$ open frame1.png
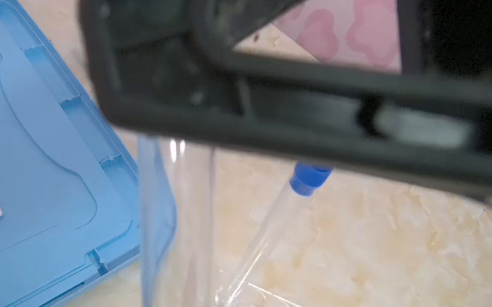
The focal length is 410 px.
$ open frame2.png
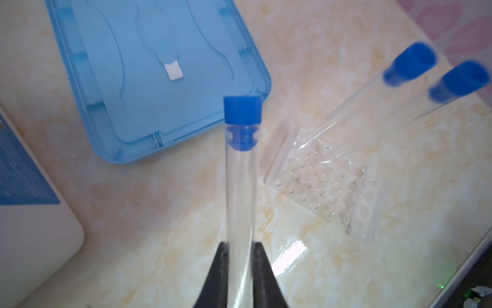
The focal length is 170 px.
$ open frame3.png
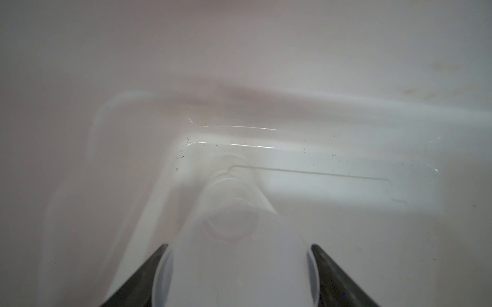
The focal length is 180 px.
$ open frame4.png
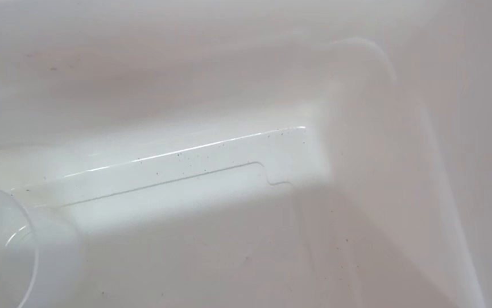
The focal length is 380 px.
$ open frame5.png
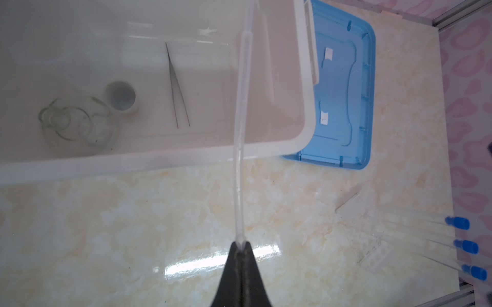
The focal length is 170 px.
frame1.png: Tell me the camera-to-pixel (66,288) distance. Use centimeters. 27.1 cm
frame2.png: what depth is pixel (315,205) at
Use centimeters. 23.2 cm
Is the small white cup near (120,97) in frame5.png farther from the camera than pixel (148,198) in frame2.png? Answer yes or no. Yes
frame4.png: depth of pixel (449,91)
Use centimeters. 19.5 cm
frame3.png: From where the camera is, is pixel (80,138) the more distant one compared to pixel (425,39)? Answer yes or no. No
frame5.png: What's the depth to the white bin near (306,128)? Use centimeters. 17.2 cm
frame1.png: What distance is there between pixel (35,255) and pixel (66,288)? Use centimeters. 3.5 cm
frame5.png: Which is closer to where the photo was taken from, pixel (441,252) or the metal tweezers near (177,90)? The metal tweezers near (177,90)
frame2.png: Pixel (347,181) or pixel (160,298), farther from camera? Pixel (347,181)
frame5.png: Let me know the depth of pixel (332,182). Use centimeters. 38.2 cm
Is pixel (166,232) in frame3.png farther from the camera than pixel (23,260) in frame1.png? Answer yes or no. No
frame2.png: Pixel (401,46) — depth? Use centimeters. 30.5 cm
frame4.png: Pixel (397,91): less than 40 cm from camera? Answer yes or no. Yes
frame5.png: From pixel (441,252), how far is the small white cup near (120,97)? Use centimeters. 81.2 cm
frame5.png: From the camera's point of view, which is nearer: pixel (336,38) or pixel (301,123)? Pixel (301,123)
